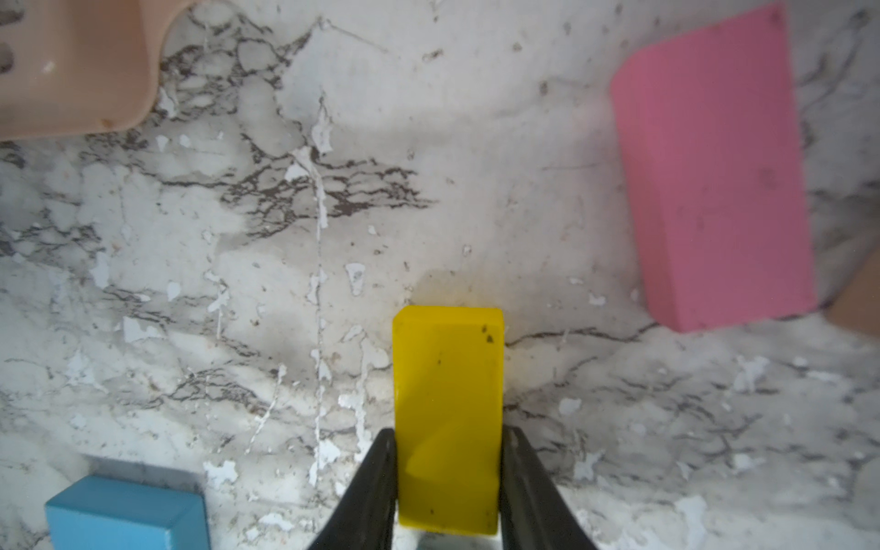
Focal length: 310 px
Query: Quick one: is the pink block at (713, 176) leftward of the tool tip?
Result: No
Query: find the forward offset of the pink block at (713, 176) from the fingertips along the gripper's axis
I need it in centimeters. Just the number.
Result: 0.7
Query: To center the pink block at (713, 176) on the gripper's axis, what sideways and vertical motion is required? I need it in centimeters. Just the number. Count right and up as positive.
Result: [5.9, 7.5]
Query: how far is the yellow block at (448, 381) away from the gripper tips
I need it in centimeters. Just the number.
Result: 2.8
